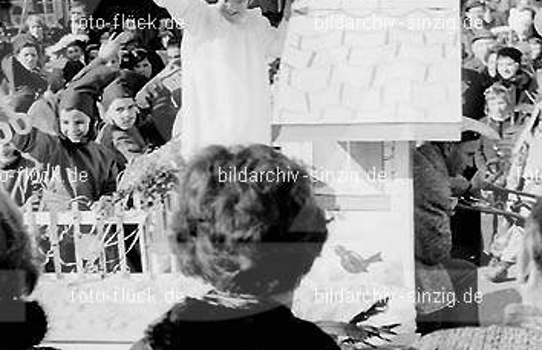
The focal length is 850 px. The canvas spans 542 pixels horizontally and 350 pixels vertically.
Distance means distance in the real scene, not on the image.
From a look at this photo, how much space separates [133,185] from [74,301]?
64cm

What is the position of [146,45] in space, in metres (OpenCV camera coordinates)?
(-1.67, -1.74, 11.31)

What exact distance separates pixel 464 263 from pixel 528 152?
157 centimetres

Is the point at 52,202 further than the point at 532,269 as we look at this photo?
Yes

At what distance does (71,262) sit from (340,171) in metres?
1.58

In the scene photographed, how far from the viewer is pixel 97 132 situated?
6.17m

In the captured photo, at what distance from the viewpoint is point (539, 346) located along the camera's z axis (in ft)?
5.58

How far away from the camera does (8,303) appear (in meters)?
1.75

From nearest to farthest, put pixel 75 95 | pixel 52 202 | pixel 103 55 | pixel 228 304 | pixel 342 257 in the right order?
pixel 228 304 < pixel 342 257 < pixel 52 202 < pixel 75 95 < pixel 103 55

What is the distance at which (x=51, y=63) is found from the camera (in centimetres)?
823

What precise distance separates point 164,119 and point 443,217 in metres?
3.72

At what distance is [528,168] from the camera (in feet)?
16.0

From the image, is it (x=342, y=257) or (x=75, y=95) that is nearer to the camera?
(x=342, y=257)

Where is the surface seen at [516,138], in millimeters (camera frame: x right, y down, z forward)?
(1473, -221, 5271)

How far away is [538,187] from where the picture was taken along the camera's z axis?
186 inches

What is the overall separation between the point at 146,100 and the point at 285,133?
401 cm

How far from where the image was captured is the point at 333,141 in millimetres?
3189

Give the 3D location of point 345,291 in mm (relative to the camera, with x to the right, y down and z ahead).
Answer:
(283, 448, 3309)

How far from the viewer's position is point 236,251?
65.1 inches

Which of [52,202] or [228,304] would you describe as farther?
[52,202]

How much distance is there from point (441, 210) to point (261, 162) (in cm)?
189

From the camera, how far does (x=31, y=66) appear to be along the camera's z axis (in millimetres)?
7903

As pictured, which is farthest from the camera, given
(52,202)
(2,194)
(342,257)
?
(52,202)
